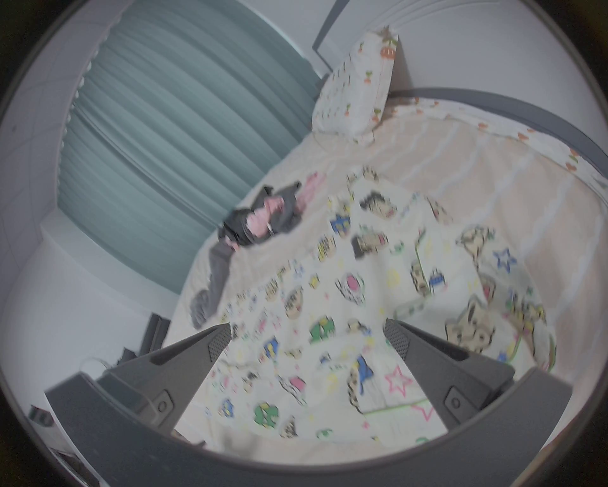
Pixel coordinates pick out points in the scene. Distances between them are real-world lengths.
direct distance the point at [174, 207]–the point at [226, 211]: 57 cm
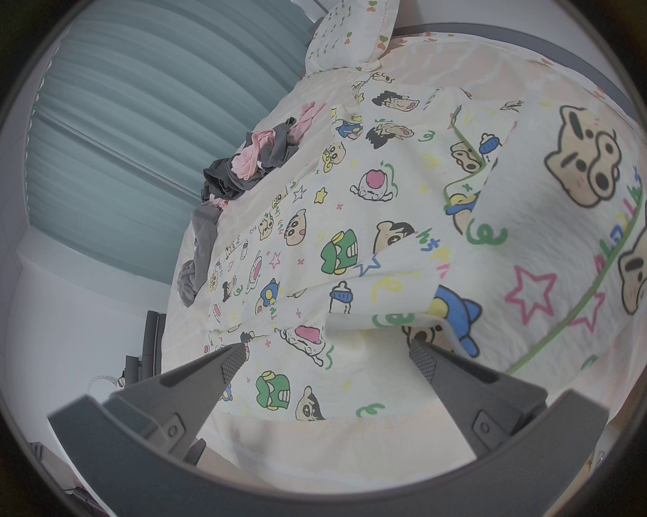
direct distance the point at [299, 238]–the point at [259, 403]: 20 cm
